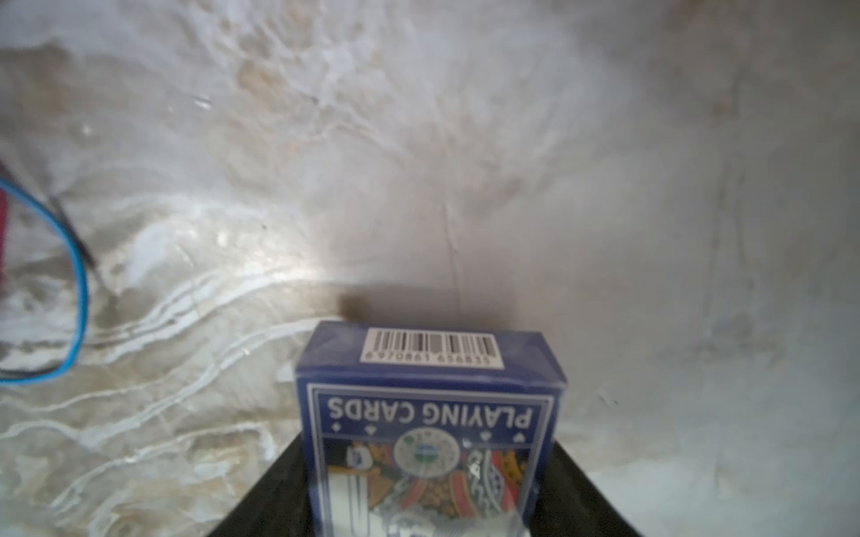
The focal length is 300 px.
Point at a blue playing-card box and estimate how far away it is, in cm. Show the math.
Position in the image: (431, 409)
Edge pixels: (303, 429), (553, 429)
Size in pixels = 553 - 303 = 250 px
Real size ≈ 5.6 cm
Depth = focal length × real size / size in pixels = 300 × 5.6 / 250 = 6.7 cm
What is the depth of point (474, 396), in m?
0.06
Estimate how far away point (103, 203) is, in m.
0.07
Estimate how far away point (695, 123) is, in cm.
7.1
